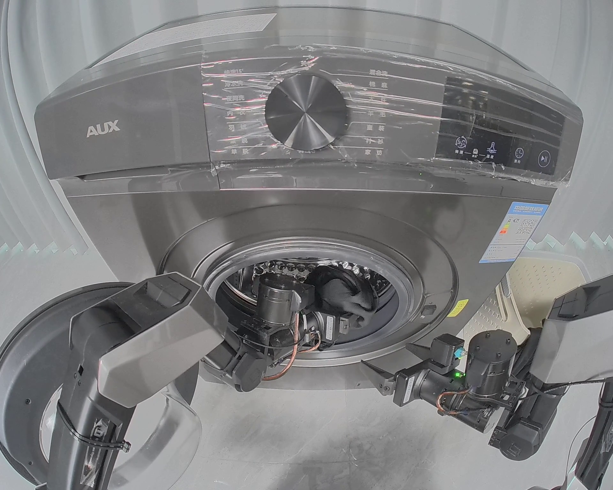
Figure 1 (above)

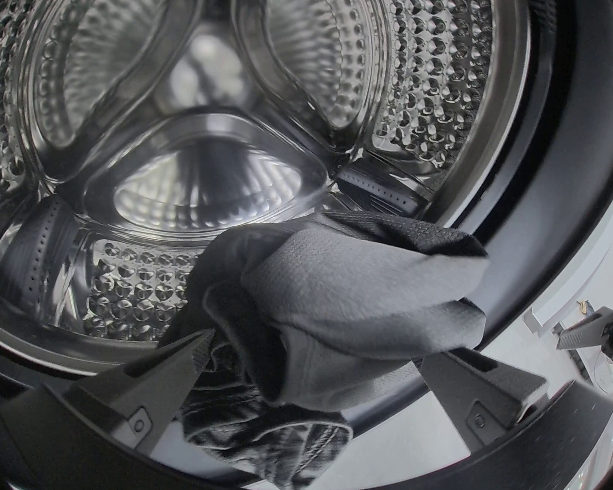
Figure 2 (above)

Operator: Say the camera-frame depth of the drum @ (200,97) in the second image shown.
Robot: 15.6 centimetres
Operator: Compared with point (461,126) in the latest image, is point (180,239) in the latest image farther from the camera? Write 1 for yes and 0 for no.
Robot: 1
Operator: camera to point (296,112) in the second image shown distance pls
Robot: 21.7 centimetres
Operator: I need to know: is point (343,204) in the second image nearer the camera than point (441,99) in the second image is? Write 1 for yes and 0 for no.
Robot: 0
